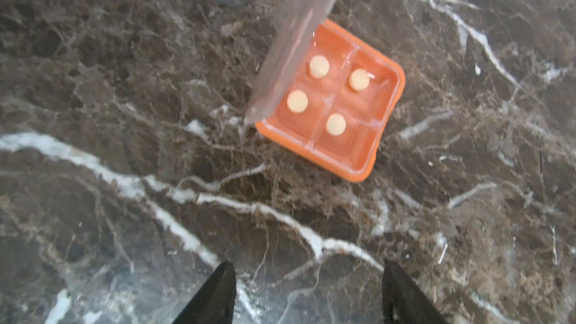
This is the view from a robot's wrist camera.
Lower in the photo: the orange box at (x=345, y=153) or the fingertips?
the fingertips
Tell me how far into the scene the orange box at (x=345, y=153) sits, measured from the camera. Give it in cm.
13.1
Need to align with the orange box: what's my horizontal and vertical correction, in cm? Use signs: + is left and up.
(-2.0, 2.2)
